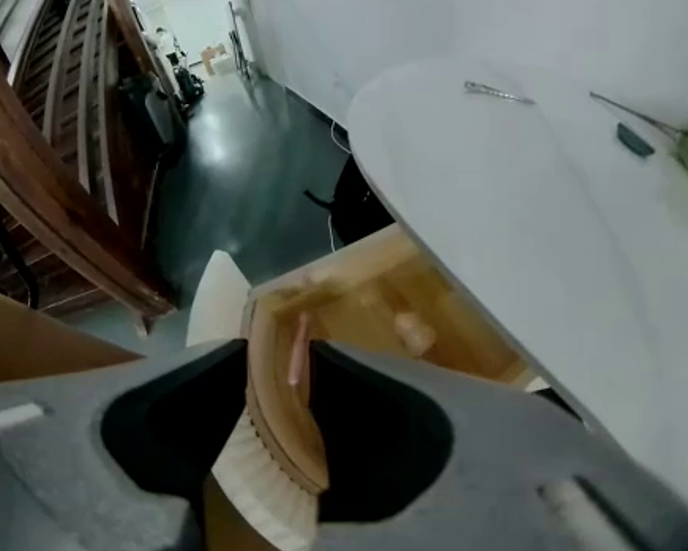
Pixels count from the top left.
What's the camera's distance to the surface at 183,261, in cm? About 107.8 cm.
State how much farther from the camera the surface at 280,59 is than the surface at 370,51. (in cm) About 96.6 cm.
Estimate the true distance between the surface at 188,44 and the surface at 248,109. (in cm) About 304.0 cm.
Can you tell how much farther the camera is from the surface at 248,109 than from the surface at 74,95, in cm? About 141.7 cm.
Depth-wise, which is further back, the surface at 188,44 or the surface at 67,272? The surface at 188,44.
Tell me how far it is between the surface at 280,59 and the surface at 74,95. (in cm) About 199.4 cm.
